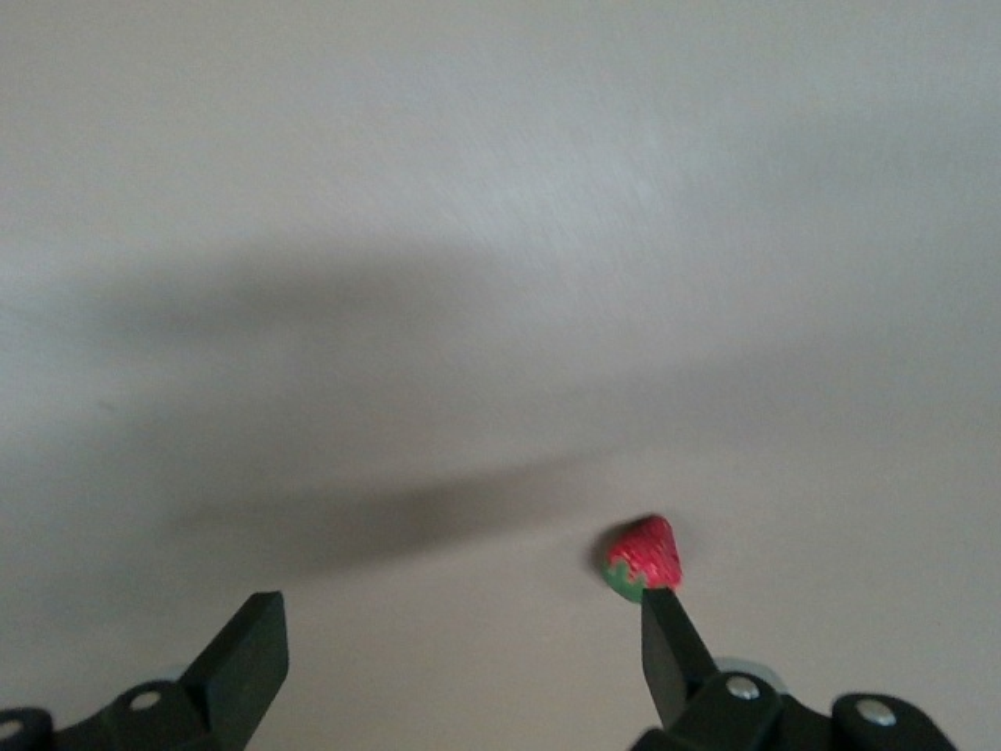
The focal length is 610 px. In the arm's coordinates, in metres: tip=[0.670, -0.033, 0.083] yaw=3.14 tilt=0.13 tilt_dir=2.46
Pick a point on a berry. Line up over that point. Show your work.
Berry: at (646, 557)
Going straight down, the gripper lands at: (454, 480)
Error right in the picture ~ 0.078 m
Error up in the picture ~ -0.033 m
Picture right, in the arm's axes = (cos(yaw), sin(yaw)) = (cos(3.14), sin(3.14)) = (-1.000, 0.002)
Picture up, in the arm's axes = (-sin(yaw), cos(yaw)) = (-0.002, -1.000)
Move = error right * picture right + error up * picture up = 0.078 * (-1.000, 0.002) + (-0.033) * (-0.002, -1.000) = (-0.078, 0.033) m
New position = tip + move = (0.670, -0.033) + (-0.078, 0.033) = (0.592, 0.000) m
Length of the move = sqrt((-0.078)**2 + 0.033**2) = 0.085 m
Lined up before moving (within 0.02 m)? 0.085 >= 0.02, so no
